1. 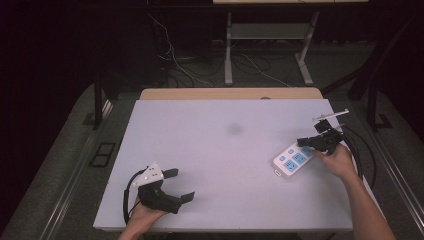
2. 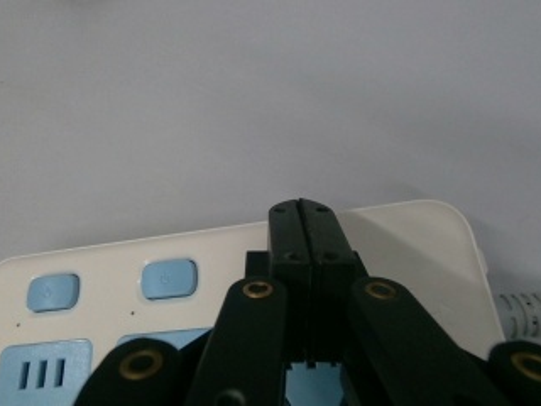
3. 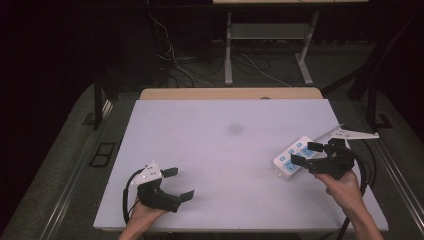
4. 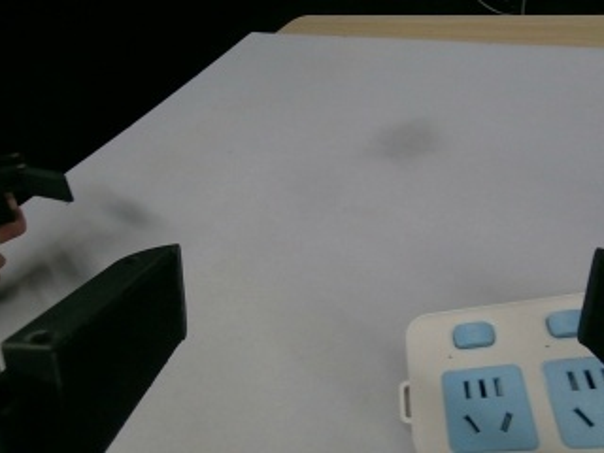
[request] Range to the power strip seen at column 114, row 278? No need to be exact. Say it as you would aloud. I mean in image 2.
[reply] Five inches
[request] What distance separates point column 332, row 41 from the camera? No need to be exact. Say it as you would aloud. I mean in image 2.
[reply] Seven inches
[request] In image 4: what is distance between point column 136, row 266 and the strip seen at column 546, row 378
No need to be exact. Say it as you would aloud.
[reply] Six inches
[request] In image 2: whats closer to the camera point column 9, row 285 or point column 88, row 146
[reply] Point column 9, row 285
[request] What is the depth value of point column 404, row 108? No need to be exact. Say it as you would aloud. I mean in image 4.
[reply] Fifteen inches
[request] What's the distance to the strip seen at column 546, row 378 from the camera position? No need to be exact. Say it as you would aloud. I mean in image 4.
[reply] Six inches
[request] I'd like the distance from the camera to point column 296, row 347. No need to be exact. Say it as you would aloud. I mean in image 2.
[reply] Three inches
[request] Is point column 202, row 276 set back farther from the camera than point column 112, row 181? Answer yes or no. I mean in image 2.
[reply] No
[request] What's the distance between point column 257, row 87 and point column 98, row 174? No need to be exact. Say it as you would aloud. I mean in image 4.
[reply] Nine inches
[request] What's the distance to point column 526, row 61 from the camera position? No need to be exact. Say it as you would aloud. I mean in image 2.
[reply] Six inches
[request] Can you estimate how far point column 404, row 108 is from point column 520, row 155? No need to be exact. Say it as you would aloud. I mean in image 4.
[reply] Five inches
